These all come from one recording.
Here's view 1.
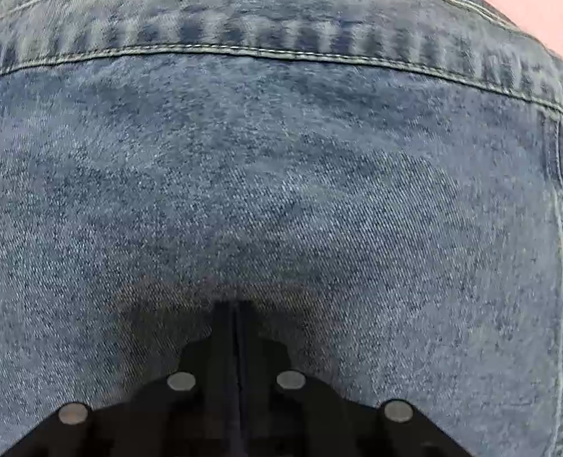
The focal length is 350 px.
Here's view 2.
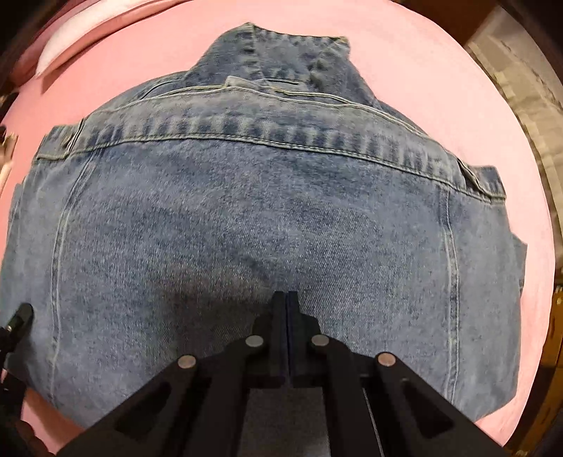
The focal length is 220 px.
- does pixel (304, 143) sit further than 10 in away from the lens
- no
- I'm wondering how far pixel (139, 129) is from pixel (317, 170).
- 5.6 in
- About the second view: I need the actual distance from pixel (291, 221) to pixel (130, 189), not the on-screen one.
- 4.5 in
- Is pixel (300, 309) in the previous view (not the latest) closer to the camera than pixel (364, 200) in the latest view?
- yes
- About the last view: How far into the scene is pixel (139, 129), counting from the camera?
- 4.9 in
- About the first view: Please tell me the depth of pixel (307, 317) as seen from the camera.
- 4.7 in
